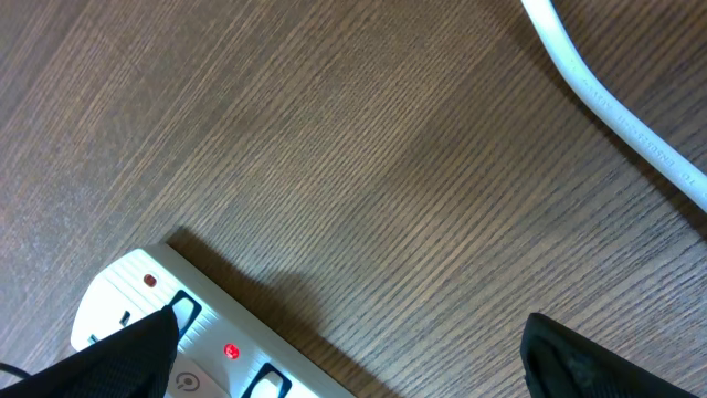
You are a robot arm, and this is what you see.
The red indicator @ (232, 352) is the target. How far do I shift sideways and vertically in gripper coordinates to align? 5 cm to the left and 6 cm down
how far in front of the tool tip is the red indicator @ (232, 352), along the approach 4 cm
